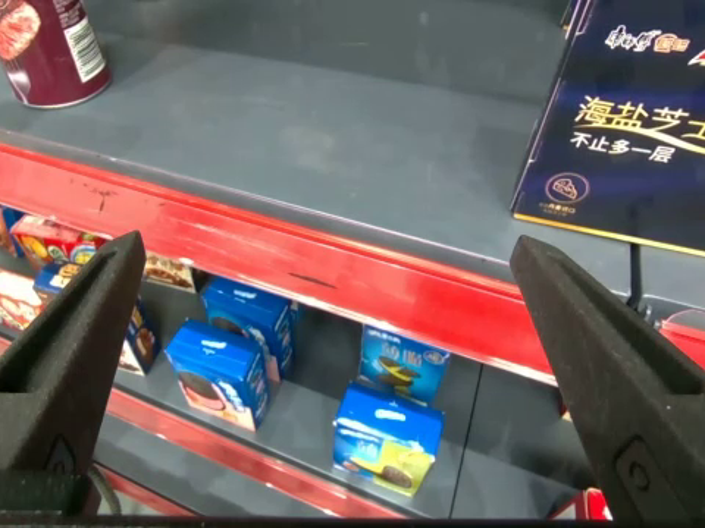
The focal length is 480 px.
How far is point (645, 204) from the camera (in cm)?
20.9
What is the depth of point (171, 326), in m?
0.655
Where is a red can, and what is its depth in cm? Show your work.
Pixel: (43, 52)
Edges: (0, 62), (90, 26)
Span in pixels = √((90 − 0)² + (62 − 26)²) = 97 px
Real span ≈ 6.1 cm
Depth = focal length × real span ÷ span in pixels = 480 × 6.1 ÷ 97 = 30.2 cm
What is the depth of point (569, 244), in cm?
22.7
